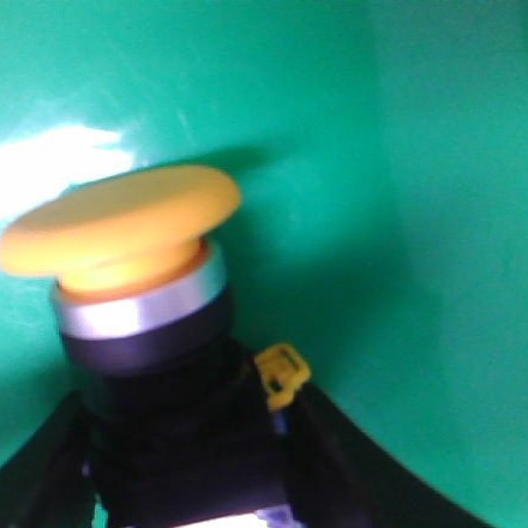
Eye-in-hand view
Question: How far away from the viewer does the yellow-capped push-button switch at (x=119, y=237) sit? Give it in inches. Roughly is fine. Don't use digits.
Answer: Three inches.

